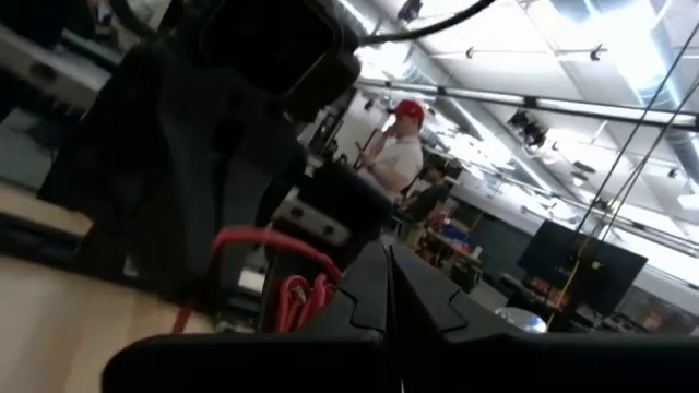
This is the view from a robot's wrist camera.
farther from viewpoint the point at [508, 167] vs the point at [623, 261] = point at [508, 167]
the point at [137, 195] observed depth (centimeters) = 11
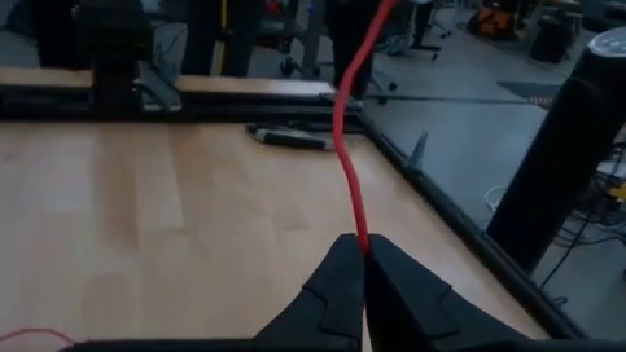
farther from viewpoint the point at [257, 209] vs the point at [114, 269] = point at [257, 209]
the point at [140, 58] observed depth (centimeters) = 55
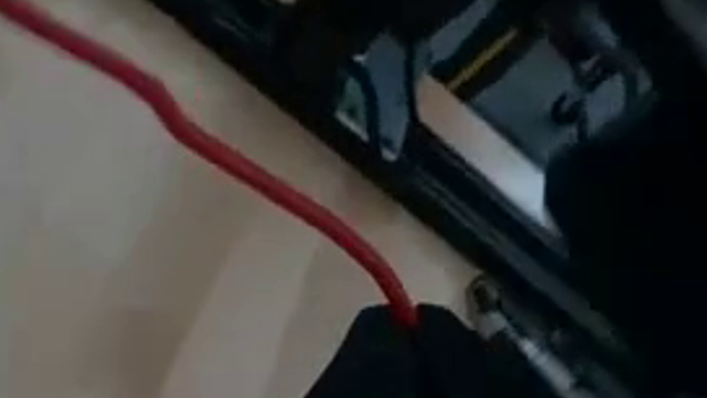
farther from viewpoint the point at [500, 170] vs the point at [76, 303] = point at [500, 170]
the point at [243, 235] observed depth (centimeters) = 44
